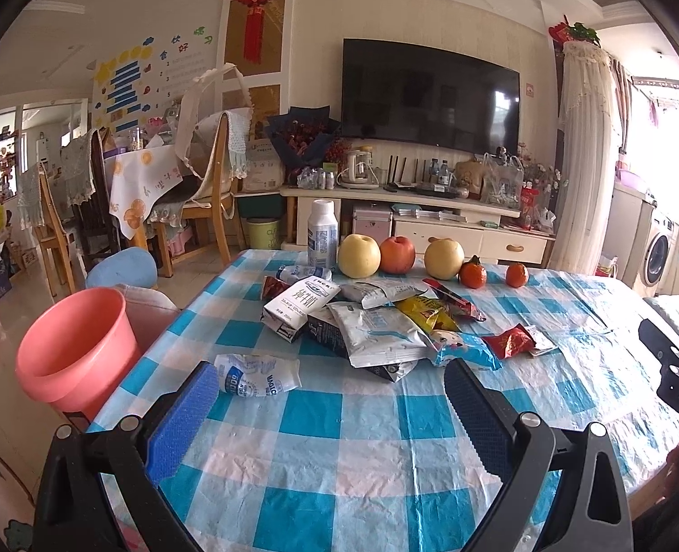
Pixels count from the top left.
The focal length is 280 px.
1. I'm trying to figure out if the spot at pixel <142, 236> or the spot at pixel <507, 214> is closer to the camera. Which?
The spot at pixel <142, 236>.
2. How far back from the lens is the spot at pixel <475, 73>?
130.3 centimeters.
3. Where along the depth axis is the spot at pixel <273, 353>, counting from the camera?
32.0 centimeters.
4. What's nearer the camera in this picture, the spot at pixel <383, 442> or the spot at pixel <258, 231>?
The spot at pixel <383, 442>.
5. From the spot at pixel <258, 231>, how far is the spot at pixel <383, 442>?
157.9 centimeters.
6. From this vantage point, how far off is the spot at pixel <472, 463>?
18.6 centimeters.
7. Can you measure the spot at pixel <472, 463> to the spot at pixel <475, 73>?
203.9 centimeters.
